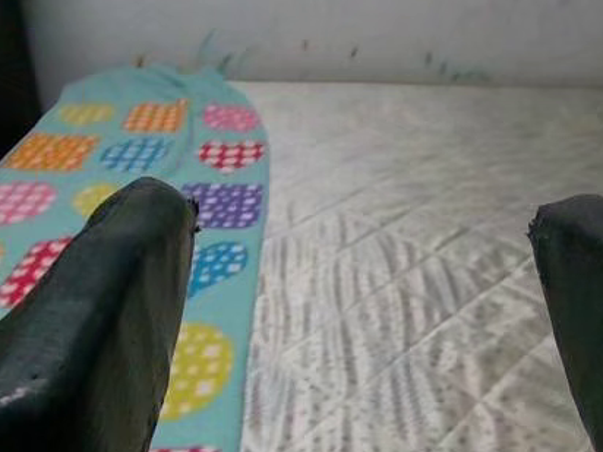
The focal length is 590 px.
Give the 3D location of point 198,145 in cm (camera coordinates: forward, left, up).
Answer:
(112.1, 19.5, 15.2)

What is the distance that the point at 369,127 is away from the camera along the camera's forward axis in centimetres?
122.6

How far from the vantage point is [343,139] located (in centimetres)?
117.3

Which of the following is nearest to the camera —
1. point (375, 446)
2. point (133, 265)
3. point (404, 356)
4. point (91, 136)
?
point (133, 265)

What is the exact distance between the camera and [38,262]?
81.4 cm

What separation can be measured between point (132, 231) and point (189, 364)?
23.85 inches

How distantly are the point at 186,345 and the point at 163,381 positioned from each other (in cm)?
61.0

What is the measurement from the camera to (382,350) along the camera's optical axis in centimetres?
67.8

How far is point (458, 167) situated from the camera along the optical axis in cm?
107.0

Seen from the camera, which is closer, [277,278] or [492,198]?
[277,278]

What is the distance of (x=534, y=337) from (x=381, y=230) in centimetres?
27.5

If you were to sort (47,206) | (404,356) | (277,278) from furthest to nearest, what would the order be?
(47,206) > (277,278) > (404,356)

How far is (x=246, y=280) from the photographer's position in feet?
2.564

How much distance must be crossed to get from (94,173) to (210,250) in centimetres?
31.5

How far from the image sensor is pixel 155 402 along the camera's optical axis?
0.282 ft

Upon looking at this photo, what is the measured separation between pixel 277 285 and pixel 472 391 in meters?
0.272

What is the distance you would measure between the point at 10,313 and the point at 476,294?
2.449ft

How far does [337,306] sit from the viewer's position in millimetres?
742

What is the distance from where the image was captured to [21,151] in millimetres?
1081

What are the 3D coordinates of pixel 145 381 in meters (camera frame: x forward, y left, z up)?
(0.080, 0.020, -0.020)

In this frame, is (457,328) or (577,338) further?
(457,328)

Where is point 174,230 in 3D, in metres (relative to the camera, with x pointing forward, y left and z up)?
(0.088, 0.019, -0.001)
